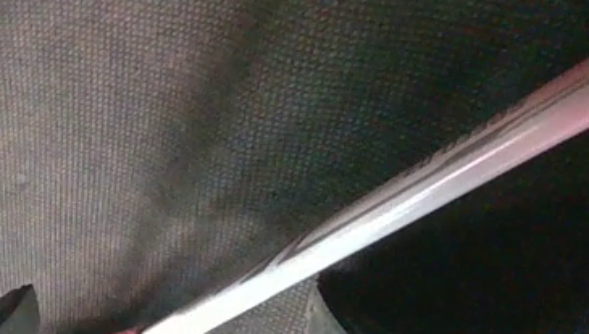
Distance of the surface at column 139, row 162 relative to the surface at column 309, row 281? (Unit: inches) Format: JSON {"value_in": 1.7}
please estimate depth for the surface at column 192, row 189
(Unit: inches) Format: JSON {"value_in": 5.7}
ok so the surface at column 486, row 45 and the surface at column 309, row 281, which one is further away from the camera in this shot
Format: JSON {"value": "surface at column 309, row 281"}
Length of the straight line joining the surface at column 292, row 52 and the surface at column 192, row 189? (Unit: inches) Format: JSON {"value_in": 1.5}
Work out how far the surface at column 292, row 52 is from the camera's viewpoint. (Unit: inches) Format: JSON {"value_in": 4.8}
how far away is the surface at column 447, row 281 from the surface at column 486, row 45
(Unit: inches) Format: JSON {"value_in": 1.6}
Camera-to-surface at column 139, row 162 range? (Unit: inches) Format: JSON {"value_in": 5.8}
